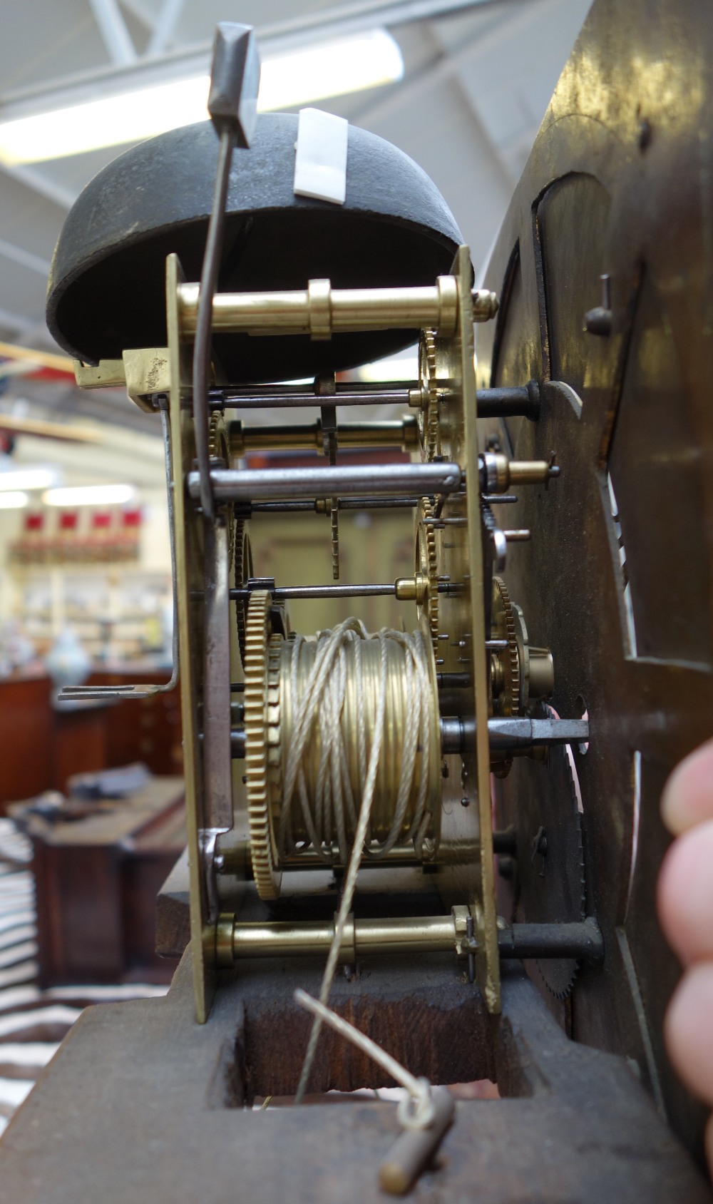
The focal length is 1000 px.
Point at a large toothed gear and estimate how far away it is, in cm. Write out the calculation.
Pixel: (260, 742)
Opposite edges: (258, 590), (263, 899)
Span in the image = sqrt((263 - 258)^2 + (899 - 590)^2) = 309 px
True span: about 6.9 cm
Distance = focal length * true span / span in the image = 1000 * 6.9 / 309 = 22.3 cm
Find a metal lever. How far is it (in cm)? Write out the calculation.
Pixel: (232, 134)
Opposite edges: (204, 513), (239, 26)
Span in the image = sqrt((239 - 204)^2 + (513 - 26)^2) = 488 px
True span: about 10.3 cm
Distance = focal length * true span / span in the image = 1000 * 10.3 / 488 = 21.1 cm
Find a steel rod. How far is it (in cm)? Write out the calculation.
Pixel: (495, 733)
Opposite edges: (230, 733), (587, 733)
Span in the image = 587 - 230 = 357 px
True span: about 8.6 cm
Distance = focal length * true span / span in the image = 1000 * 8.6 / 357 = 24.1 cm
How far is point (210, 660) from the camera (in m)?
0.233
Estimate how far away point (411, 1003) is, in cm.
22.7
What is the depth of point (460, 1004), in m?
0.226
